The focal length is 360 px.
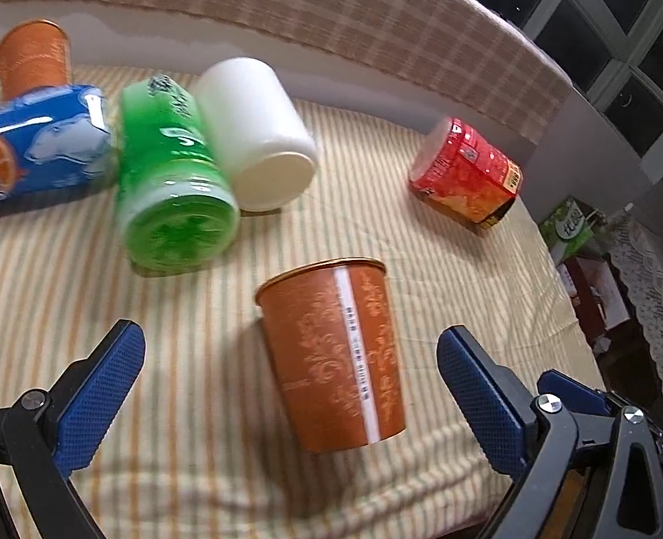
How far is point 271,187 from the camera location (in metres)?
0.22

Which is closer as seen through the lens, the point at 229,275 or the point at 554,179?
the point at 229,275

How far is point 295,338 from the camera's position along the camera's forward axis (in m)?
0.16

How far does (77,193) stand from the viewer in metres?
0.18

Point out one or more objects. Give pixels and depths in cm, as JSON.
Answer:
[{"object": "red cup", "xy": [465, 175], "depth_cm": 30.4}, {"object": "green cup", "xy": [171, 184], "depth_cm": 14.7}, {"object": "white cup", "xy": [257, 135], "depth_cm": 19.3}, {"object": "blue-orange cup", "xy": [15, 155], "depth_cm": 12.6}, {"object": "orange paper cup", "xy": [335, 357], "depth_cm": 15.0}]

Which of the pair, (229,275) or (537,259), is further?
(537,259)

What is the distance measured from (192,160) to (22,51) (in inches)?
7.11

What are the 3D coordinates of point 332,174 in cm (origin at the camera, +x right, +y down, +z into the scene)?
(0.2, -8.4, 30.7)

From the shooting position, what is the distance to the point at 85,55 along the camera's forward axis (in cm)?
24.9

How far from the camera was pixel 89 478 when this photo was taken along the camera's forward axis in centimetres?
11.4

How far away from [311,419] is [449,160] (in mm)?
249

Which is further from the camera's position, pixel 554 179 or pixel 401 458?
pixel 554 179

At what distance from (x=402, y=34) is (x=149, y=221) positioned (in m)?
0.33

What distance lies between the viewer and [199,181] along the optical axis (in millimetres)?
156

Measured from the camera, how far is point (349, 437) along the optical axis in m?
0.14

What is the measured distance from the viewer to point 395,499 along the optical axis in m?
0.17

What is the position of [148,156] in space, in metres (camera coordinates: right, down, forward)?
(-0.091, -0.055, 0.155)

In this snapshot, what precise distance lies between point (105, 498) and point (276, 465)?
87 millimetres
